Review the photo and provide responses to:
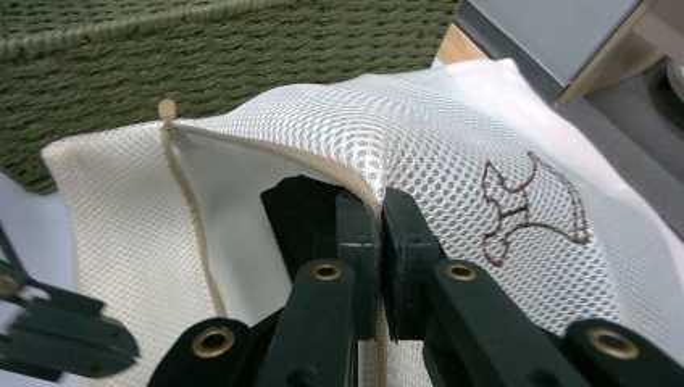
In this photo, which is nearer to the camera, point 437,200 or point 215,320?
point 215,320

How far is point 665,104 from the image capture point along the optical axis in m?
1.378

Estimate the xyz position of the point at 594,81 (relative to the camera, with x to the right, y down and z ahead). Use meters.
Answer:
(0.934, -0.415, 1.276)

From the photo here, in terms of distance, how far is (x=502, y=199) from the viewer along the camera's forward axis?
143 mm

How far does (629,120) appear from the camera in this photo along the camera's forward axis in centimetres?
130.4

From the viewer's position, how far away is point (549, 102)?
1.301 m

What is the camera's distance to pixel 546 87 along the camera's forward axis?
4.262 ft

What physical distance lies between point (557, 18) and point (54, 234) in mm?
1491

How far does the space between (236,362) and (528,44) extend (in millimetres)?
1577

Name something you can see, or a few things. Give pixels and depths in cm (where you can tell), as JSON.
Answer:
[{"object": "mesh bag", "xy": [450, 137]}, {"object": "black garment", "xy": [299, 210]}, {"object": "green basket", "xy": [200, 49], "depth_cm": 22.8}]

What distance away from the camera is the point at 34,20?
13.55 inches

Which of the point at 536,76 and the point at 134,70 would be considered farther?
the point at 536,76

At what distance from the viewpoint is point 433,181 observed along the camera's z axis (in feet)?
0.424

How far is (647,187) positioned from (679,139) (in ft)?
1.077

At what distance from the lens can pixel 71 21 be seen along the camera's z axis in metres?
0.350

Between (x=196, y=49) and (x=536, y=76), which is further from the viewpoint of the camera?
(x=536, y=76)

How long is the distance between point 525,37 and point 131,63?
147.2cm

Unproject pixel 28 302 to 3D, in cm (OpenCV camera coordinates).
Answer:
(-10.3, 3.6, 11.5)
